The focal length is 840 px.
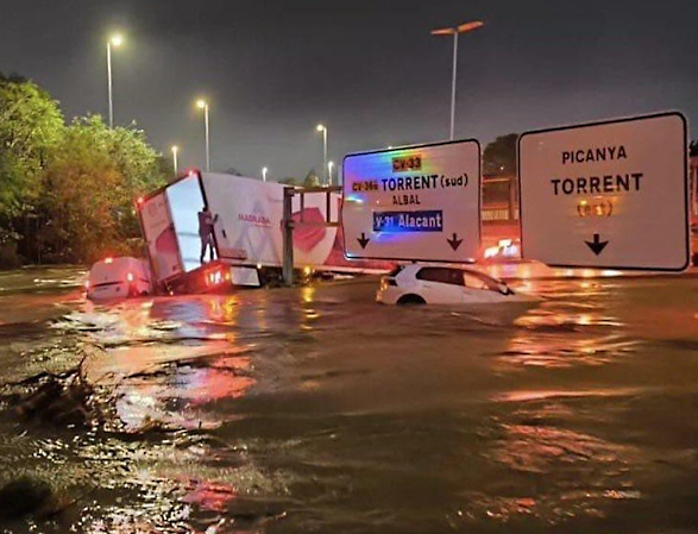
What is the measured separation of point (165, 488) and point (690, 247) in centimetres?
590

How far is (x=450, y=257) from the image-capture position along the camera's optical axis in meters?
12.1

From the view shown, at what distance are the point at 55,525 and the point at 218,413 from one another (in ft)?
10.1

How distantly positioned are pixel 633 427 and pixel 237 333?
8.03 metres

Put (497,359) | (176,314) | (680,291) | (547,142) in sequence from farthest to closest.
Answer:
(680,291)
(176,314)
(497,359)
(547,142)

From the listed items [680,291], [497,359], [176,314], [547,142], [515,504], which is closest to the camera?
[515,504]

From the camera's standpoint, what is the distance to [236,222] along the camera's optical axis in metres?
22.3

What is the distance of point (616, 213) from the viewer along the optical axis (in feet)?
30.0

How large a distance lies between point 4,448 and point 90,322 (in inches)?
386

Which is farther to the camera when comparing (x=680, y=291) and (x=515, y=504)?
(x=680, y=291)

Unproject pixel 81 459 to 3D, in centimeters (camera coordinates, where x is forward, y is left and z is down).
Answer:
(658, 210, 151)

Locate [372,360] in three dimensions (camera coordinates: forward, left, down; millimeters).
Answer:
(11251, -319, 1258)

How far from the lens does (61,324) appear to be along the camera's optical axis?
53.9 ft

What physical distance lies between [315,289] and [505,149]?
55402 mm

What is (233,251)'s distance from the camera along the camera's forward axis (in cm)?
2235

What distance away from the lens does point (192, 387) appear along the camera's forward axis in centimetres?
948

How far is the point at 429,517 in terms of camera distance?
17.1 ft

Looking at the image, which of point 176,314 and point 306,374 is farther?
point 176,314

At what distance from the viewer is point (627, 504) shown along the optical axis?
5.48m

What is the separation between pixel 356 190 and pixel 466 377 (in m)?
4.58

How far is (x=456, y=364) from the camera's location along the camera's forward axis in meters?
11.0

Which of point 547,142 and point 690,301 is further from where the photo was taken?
point 690,301

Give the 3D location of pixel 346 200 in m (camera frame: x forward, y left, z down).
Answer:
(13.73, 0.04, -1.08)
